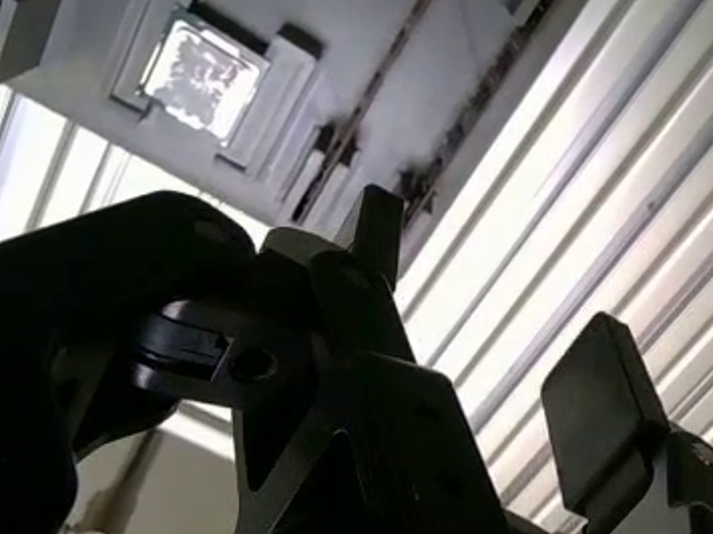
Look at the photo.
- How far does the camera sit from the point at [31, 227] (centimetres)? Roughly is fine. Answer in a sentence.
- The camera is separated from the point at [31, 227] by 35 centimetres.
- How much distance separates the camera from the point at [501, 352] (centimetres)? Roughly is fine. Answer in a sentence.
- The estimated depth of the point at [501, 352] from the camera is 36 centimetres.
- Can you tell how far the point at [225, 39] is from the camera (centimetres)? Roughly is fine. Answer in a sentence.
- Measured from the camera, the point at [225, 39] is 29 centimetres away.
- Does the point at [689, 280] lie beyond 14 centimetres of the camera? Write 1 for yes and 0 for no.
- 1
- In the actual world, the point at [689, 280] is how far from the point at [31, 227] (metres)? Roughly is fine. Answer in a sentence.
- In the real scene, the point at [689, 280] and the point at [31, 227] are separated by 0.28 metres, point to point.
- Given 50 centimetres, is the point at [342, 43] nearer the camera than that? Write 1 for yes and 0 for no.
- 1
